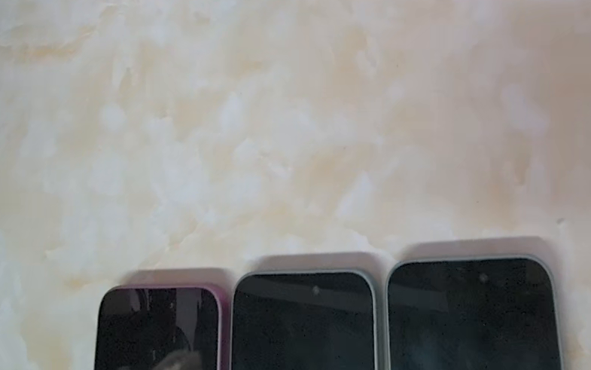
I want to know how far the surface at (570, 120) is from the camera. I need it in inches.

8.0 in

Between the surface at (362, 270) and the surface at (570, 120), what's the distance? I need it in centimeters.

11.2 cm

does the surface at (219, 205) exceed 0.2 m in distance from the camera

yes

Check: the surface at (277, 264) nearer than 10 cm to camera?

no

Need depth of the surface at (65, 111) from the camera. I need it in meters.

0.332 m

